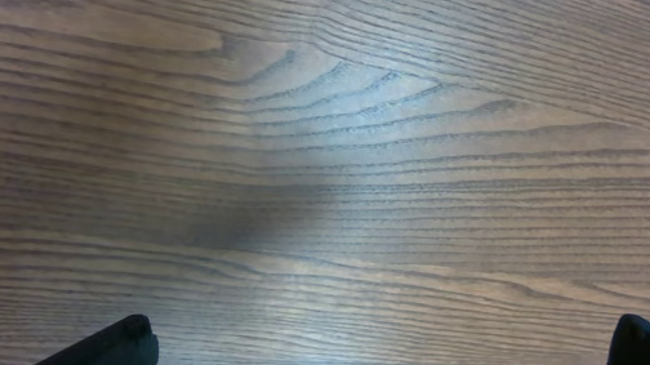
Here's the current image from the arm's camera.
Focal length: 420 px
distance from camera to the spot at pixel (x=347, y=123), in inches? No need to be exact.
10in

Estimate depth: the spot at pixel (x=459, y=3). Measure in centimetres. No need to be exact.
25cm

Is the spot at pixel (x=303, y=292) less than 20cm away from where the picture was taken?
No

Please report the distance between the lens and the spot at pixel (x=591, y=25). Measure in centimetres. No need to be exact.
27cm

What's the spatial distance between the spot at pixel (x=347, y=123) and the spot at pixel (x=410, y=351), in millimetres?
164mm

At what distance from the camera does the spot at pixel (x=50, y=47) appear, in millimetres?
225mm

